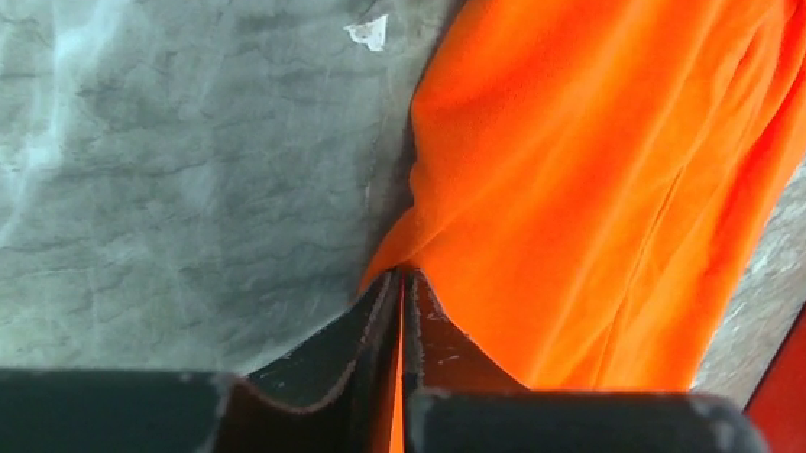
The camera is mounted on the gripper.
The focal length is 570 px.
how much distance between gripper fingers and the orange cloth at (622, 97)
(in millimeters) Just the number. 78
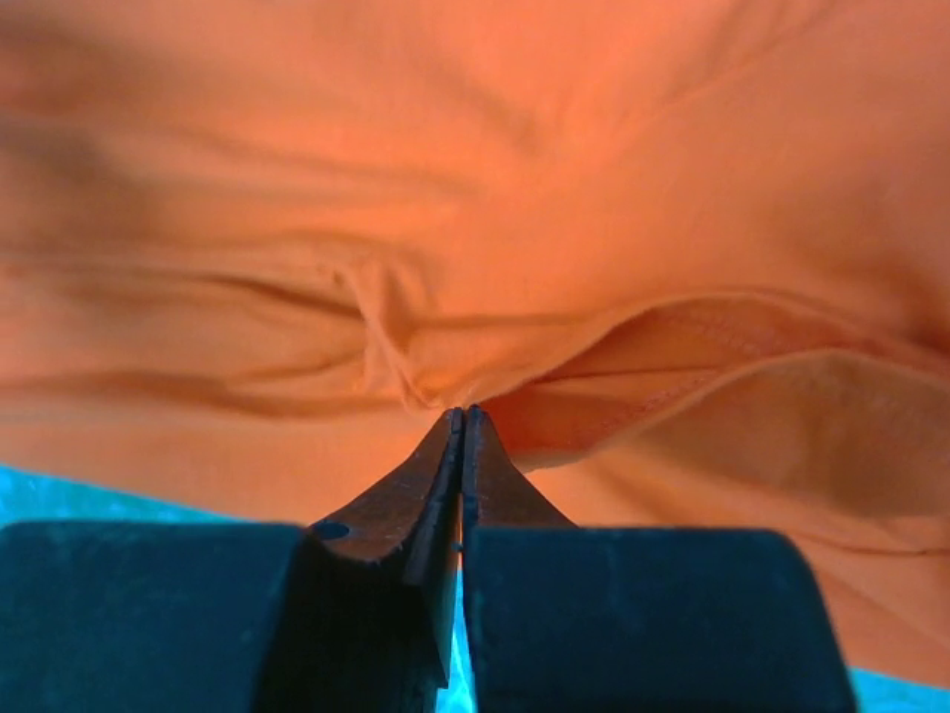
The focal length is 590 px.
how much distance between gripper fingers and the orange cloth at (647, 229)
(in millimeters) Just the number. 73
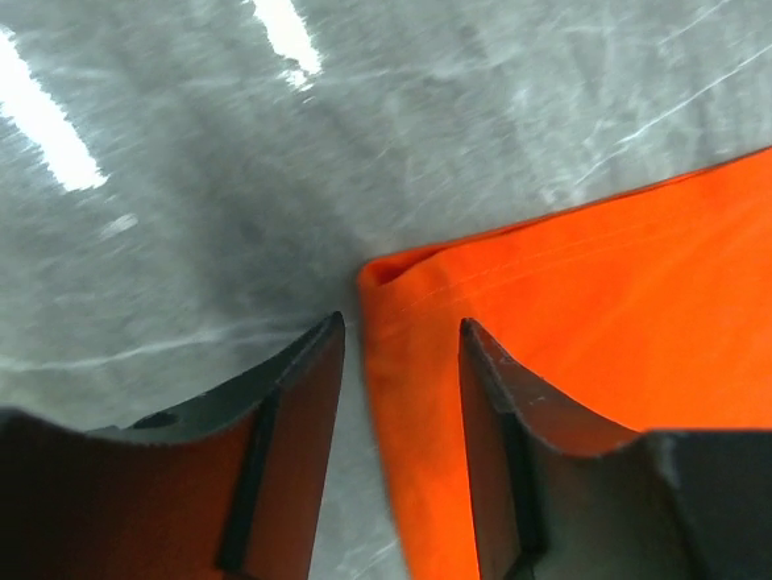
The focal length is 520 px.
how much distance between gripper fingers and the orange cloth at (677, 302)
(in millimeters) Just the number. 116
